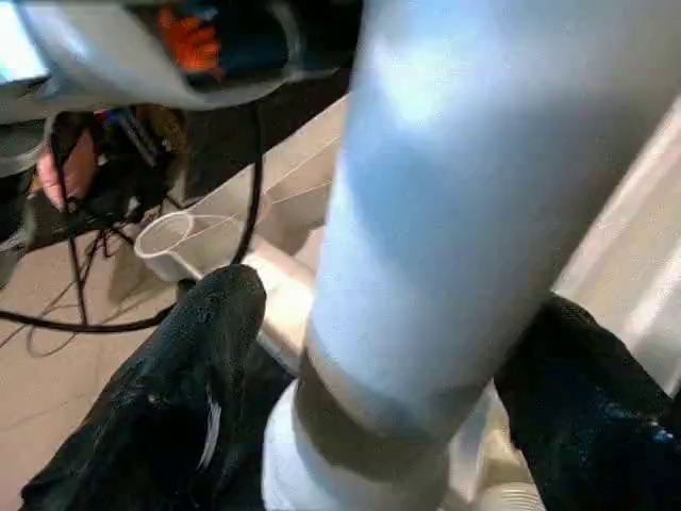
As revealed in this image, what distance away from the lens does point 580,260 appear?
0.25m

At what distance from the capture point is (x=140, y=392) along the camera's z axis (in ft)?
0.18

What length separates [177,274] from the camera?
0.36 metres

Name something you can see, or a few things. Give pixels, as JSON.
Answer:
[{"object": "floor", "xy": [65, 361]}]

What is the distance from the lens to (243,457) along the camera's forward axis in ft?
0.77

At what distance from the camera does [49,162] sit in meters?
1.23

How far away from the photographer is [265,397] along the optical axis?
252 mm

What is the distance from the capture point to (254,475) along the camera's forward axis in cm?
22.5
